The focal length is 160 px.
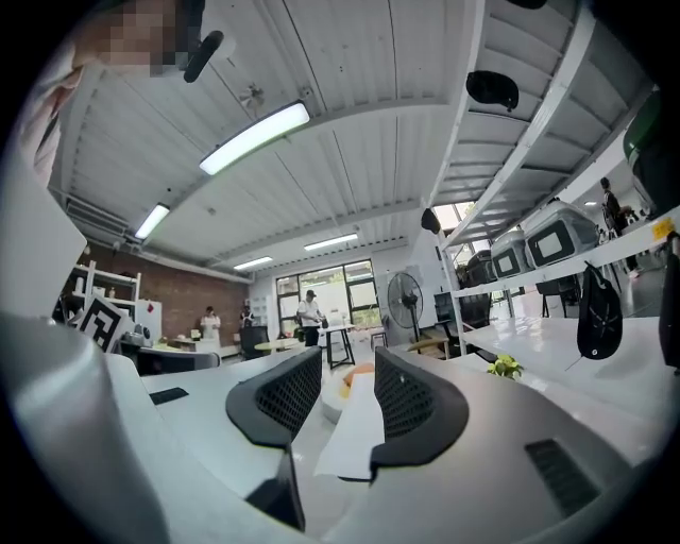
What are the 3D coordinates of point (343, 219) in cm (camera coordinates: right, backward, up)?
(-8.1, -307.5, 101.8)

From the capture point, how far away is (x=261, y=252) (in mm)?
4057

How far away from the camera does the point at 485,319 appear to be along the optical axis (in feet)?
4.112

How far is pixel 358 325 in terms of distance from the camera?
4.543m

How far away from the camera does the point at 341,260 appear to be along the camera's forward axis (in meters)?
4.856

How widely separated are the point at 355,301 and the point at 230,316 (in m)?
3.986

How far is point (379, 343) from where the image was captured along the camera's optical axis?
3.868 metres

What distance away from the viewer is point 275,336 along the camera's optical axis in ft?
15.366

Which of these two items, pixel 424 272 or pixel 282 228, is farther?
pixel 424 272

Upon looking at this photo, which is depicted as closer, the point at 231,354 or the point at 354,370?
the point at 354,370

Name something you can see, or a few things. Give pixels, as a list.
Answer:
- plant (504, 366)

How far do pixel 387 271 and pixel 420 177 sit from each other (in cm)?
271.5

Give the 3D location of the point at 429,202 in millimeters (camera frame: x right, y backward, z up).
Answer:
(753, -1320, 632)

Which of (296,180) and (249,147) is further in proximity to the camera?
(296,180)

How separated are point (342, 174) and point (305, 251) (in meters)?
2.797

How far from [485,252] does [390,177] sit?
1894mm

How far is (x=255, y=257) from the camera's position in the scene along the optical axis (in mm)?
4208

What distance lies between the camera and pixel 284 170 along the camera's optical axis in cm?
184.6
